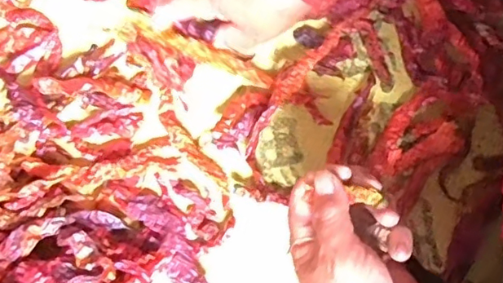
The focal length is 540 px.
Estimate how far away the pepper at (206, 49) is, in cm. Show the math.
Endpoints: (127, 19), (272, 82)
Real size ≈ 11.8 cm
Apparent size = sqrt((272 - 127)^2 + (82 - 19)^2) = 158 px
Distance = focal length * real size / apparent size = 540 * 11.8 / 158 = 40.3 cm
